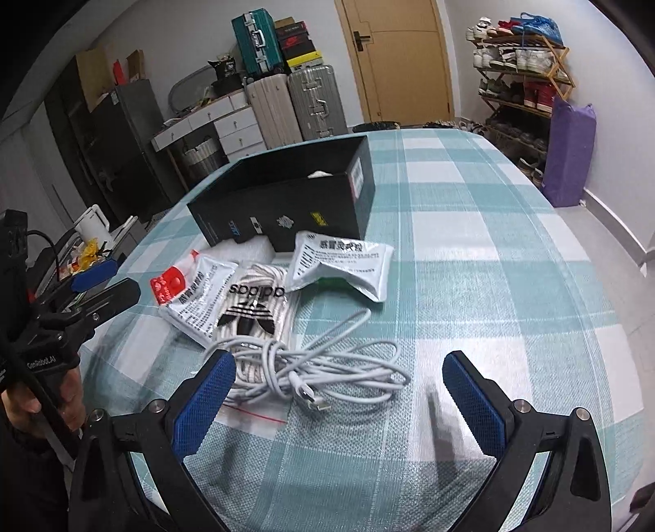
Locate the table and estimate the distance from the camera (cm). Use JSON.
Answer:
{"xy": [471, 246], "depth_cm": 20.1}

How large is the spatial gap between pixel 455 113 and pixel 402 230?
264.8 centimetres

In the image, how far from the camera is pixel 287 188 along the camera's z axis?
0.192 metres

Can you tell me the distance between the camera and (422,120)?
6.699ft

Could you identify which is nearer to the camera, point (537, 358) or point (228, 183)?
point (537, 358)

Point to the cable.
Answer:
[319,368]

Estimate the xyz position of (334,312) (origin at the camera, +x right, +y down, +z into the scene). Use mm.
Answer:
(-4, 22, 184)

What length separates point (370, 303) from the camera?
0.600ft

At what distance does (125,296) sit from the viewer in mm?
122

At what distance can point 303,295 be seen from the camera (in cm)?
20.1

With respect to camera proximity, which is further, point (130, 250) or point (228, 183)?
point (130, 250)

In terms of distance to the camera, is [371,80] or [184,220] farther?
[371,80]

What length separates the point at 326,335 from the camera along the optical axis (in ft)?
0.560

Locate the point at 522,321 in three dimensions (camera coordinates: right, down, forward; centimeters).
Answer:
(12.9, 2.7, 14.2)

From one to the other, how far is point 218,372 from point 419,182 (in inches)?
12.11

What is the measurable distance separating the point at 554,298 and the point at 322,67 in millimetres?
1979

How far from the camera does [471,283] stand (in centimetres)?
17.5

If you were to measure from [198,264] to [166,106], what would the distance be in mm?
2687

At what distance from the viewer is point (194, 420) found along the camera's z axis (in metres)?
0.066
